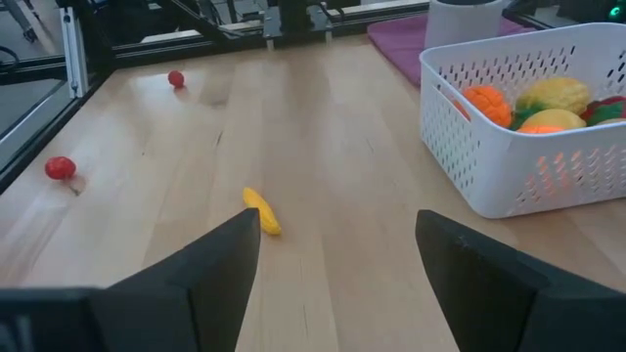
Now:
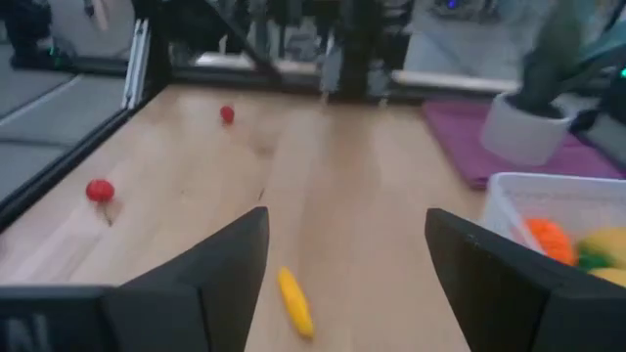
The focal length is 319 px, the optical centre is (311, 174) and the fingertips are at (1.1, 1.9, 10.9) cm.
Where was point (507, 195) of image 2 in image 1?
[437, 71]
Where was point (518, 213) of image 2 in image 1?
[452, 85]
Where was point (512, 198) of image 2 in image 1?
[443, 74]
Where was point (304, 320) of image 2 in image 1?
[269, 221]
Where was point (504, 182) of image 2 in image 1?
[428, 58]
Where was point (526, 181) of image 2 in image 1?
[448, 52]
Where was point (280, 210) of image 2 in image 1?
[238, 149]
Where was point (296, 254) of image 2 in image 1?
[258, 177]
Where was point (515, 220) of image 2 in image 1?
[450, 92]
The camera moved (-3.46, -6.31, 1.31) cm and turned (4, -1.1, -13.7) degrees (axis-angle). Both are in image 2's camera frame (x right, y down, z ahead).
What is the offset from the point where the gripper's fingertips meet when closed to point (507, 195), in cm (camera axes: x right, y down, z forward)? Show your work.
Match in image 1: (437, 71)
Lens distortion: small
With the camera's turn undone = (437, 71) rotated by (-4, 1.1, 13.7) degrees = (460, 127)
Disparity in y = 127 − 195 = -68 px
Pixels from centre = 127 − 174 = -47 px
Depth = (focal length × move down − pixels from centre × move ahead) ÷ disparity = (319 × (-6.31) − (-47) × 1.31) ÷ (-68) = (-2012.89 − (-61.57)) ÷ (-68) = -1951.32 ÷ (-68) = 28.7 cm
Right of the camera ≈ 17.8 cm
Down from the camera ≈ 1.9 cm
From the fingertips = (right, down, depth) − fingertips = (17.8, 1.9, 28.7) − (1.1, 1.9, 10.9) = (16.7, 0.0, 17.8) cm
Between the fingers? no
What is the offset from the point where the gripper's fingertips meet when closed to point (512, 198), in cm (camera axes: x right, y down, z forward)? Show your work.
Match in image 1: (443, 74)
Lens distortion: small
With the camera's turn undone = (443, 74) rotated by (-4, 1.1, 13.7) degrees = (465, 131)
Disparity in y = 131 − 198 = -67 px
Pixels from centre = 131 − 174 = -43 px
Depth = (focal length × move down − pixels from centre × move ahead) ÷ disparity = (319 × (-6.31) − (-43) × 1.31) ÷ (-67) = (-2012.89 − (-56.33)) ÷ (-67) = -1956.56 ÷ (-67) = 29.2 cm
Right of the camera ≈ 18.6 cm
Down from the camera ≈ 2.3 cm
From the fingertips = (right, down, depth) − fingertips = (18.6, 2.3, 29.2) − (1.1, 1.9, 10.9) = (17.5, 0.4, 18.3) cm
Between the fingers? no
